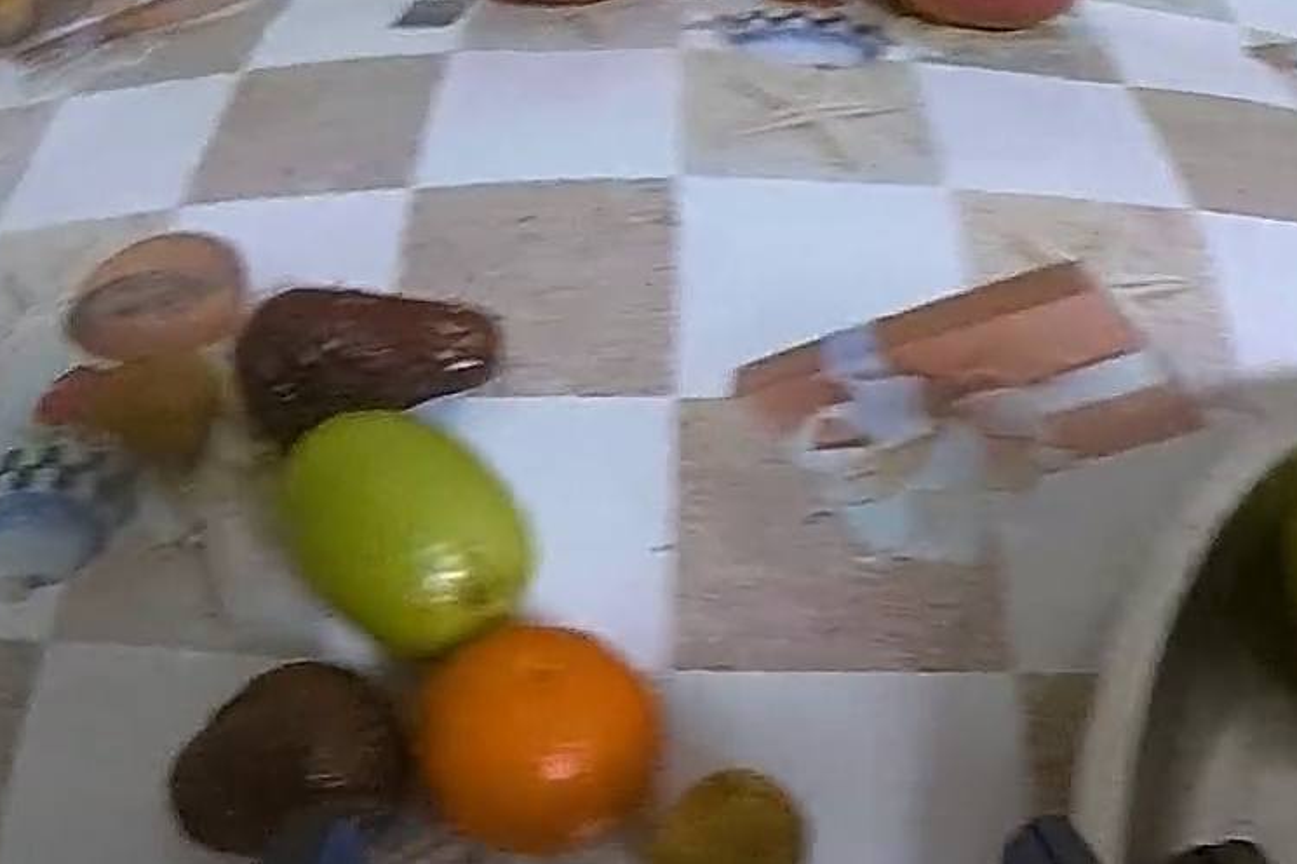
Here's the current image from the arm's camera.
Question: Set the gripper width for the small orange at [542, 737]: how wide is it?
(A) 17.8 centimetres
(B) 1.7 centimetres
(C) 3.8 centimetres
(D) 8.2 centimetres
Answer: (C)

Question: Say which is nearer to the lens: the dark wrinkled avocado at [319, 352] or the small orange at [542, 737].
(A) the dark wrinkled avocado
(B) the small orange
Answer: (B)

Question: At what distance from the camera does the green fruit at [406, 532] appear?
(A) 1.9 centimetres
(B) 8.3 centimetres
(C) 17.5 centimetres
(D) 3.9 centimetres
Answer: (C)

